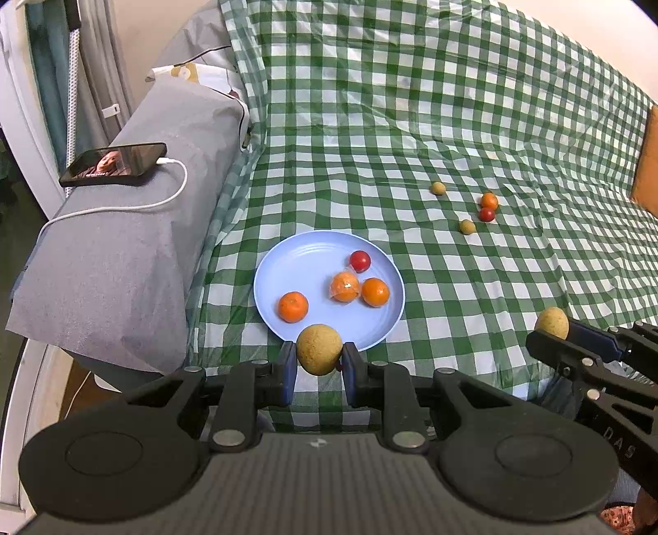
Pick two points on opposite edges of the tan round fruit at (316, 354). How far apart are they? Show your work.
Actual size ~ 2.4 cm
Edges: (312, 374), (324, 324)
Size in the image = sqrt((324 - 312)**2 + (374 - 324)**2) = 51 px
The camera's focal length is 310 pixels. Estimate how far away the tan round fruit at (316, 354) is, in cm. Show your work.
Distance = focal length * actual size / size in the image = 310 * 2.4 / 51 = 14.6 cm
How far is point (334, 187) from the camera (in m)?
0.542
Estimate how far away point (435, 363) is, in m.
0.361
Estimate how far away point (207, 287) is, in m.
0.393
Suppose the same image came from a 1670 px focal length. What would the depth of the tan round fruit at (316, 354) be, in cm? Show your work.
Distance = focal length * actual size / size in the image = 1670 * 2.4 / 51 = 78.6 cm
